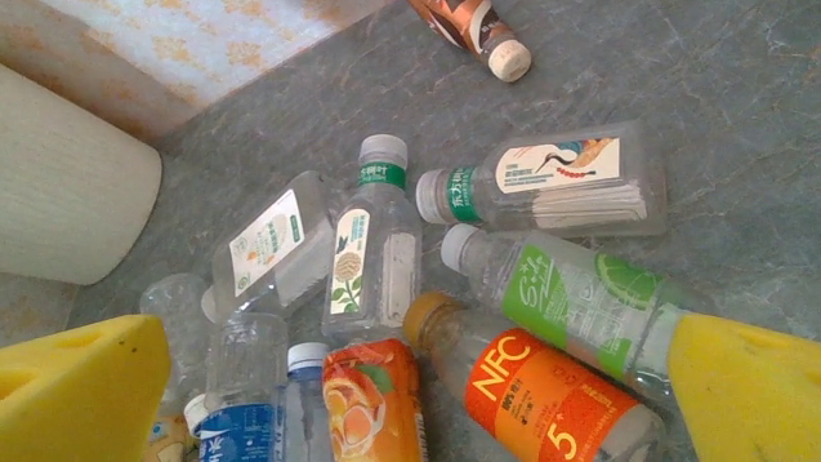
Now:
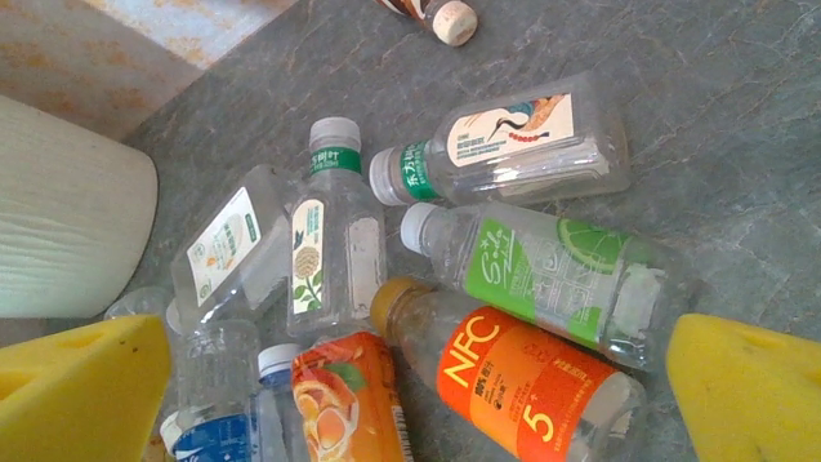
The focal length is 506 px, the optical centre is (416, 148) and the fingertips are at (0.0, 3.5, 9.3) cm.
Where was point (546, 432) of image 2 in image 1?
[568, 451]
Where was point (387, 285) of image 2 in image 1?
[421, 298]
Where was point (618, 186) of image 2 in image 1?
[654, 230]
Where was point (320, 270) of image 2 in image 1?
[360, 275]
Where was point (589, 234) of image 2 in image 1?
[625, 271]
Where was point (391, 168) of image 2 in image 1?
[437, 188]
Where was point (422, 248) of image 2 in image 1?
[460, 266]
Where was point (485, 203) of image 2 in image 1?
[526, 231]
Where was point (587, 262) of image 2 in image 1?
[621, 296]
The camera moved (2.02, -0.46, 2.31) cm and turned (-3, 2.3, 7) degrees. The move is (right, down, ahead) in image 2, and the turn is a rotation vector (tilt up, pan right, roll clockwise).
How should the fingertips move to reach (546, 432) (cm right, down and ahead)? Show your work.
Same point in image 1: (568, 451)
Lens distortion: small
Corrected for the turn = (568, 451) rotated by (3, -2.3, -7) degrees = (575, 394)
Shift in y = 394 - 432 = -38 px
Pixels from centre = 394 - 148 = 246 px
Depth = (focal length · move down - pixels from centre · move ahead) / shift = (506 · (-0.46) - 246 · 2.31) / (-38) = (-232.76 - 568.26) / (-38) = -801.02 / (-38) = 21.1 cm
Right of the camera ≈ 5.5 cm
Down from the camera ≈ 12.0 cm
Offset = (right, down, depth) - fingertips = (5.5, 12.0, 21.1) - (0.0, 3.5, 9.3) = (5.5, 8.5, 11.8) cm
Between the fingers? no
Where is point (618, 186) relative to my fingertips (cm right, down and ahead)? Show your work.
Same point in image 1: (654, 230)
Lens distortion: small, but the parallax is too slight for a reliable depth
Estimated depth ≈ 27.8 cm
Right of the camera = (x - centre x) · depth / focal length = (618 - 416) · 27.8 / 506 = 11.1 cm
Down from the camera = (y - centre y) · depth / focal length = (186 - 148) · 27.8 / 506 = 2.1 cm
Offset = (right, down, depth) - fingertips = (11.1, 2.1, 27.8) - (0.0, 3.5, 9.3) = (11.1, -1.4, 18.5) cm
Between the fingers? no
